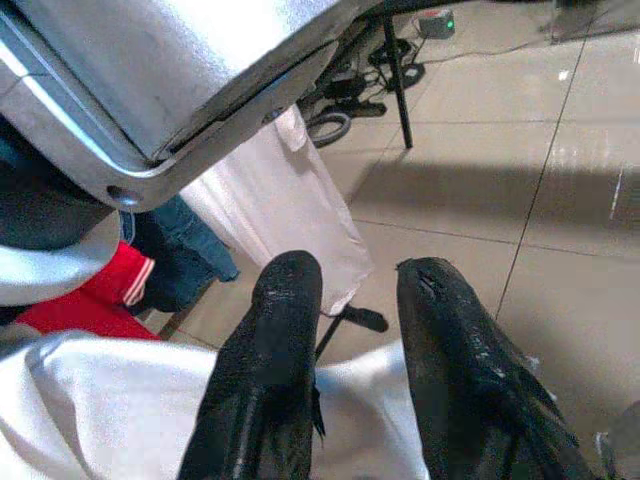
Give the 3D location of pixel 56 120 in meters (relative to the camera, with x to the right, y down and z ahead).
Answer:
(-0.061, -0.027, 0.091)

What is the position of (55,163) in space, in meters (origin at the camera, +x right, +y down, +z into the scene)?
(-0.069, -0.020, 0.103)

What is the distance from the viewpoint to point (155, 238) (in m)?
0.602

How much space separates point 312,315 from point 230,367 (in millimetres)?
23

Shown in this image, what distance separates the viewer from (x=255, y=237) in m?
0.799

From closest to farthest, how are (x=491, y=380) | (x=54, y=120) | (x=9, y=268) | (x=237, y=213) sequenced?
1. (x=491, y=380)
2. (x=54, y=120)
3. (x=9, y=268)
4. (x=237, y=213)

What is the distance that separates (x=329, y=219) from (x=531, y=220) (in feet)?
1.818

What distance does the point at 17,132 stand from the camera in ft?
0.329

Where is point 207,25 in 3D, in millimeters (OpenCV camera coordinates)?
(-23, -42, 79)

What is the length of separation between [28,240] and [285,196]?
667 mm

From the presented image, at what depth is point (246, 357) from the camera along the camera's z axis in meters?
0.062

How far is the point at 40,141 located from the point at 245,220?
0.681 meters

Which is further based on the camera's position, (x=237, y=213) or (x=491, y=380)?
(x=237, y=213)

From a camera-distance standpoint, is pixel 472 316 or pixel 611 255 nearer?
pixel 472 316

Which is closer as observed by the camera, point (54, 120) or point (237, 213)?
point (54, 120)

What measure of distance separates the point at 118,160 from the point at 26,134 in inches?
0.91

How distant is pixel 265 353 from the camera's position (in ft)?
0.207

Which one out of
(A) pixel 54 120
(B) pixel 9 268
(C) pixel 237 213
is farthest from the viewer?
(C) pixel 237 213

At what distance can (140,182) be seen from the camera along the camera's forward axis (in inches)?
4.07

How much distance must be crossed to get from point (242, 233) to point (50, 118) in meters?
0.698

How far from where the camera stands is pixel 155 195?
117 mm

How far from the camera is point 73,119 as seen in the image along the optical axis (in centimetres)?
9.2

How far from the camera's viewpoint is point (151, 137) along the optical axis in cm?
9.5
